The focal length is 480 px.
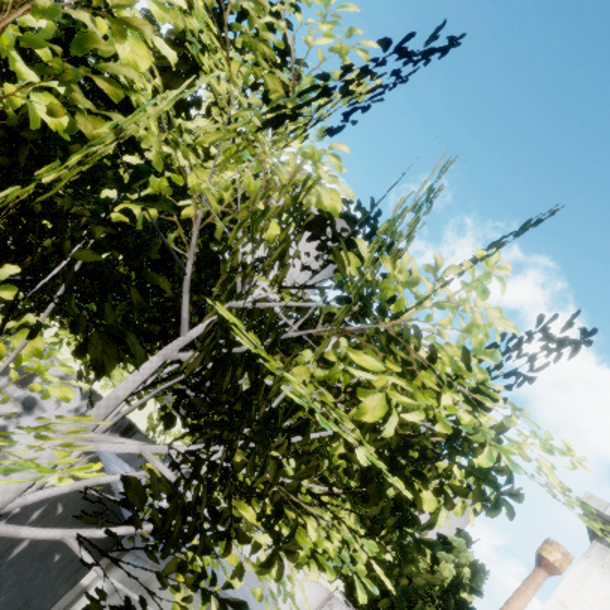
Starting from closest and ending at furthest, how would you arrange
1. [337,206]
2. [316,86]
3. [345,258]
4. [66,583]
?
[316,86] < [345,258] < [337,206] < [66,583]

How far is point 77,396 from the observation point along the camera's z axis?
26.8 feet

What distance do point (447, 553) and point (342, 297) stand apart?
2006 cm

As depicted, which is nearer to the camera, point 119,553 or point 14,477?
point 14,477

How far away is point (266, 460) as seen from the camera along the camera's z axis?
8.44ft

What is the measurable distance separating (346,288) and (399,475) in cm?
136

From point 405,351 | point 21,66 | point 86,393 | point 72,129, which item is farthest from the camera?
point 86,393

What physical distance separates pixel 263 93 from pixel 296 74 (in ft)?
1.91

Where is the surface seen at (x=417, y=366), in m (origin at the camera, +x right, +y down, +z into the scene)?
(0.66, 0.38, 2.82)

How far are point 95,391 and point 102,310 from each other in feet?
20.9

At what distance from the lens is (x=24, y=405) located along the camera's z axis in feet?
25.4

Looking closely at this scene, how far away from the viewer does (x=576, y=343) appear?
2.83 m

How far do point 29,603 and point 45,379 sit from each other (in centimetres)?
263

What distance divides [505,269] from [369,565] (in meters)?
17.2

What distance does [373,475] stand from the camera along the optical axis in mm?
3398

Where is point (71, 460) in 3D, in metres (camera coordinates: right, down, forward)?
(-1.04, 0.70, 2.07)

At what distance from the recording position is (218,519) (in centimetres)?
324

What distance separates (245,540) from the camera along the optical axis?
3.00 m

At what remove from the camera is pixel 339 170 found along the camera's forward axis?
15.5 feet

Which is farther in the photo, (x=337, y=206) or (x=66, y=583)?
(x=66, y=583)

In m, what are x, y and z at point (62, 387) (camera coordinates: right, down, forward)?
(-2.41, 0.84, 4.69)

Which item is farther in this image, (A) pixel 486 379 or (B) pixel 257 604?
(B) pixel 257 604

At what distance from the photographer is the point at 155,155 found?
4418 mm
